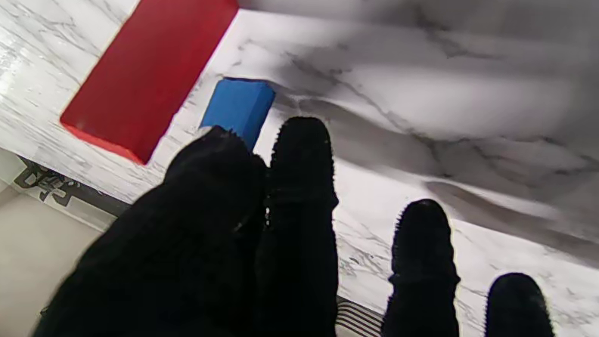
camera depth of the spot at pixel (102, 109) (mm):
86
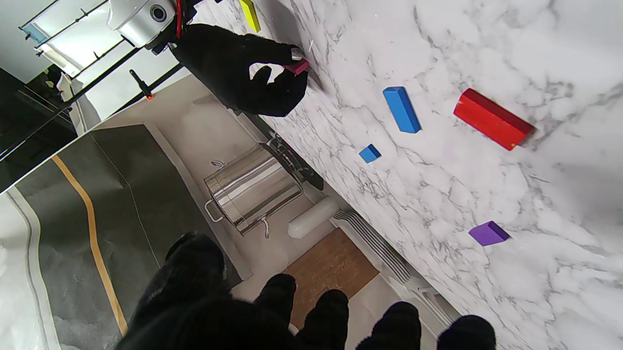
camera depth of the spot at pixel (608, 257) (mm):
170
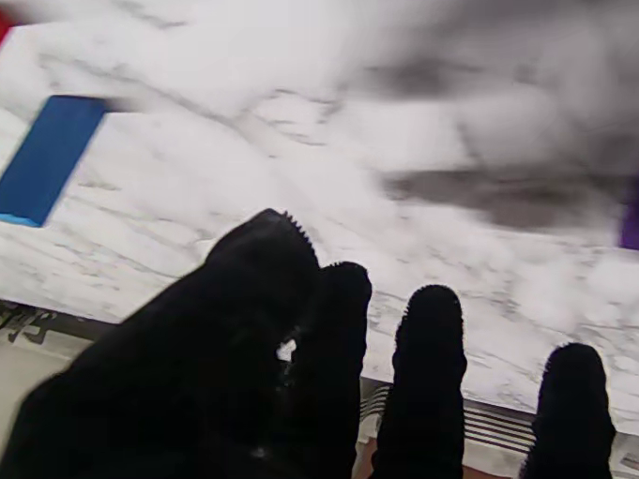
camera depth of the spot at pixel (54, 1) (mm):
136
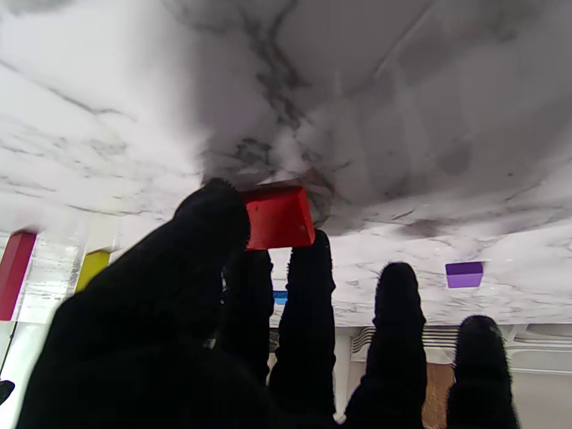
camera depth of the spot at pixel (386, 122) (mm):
78
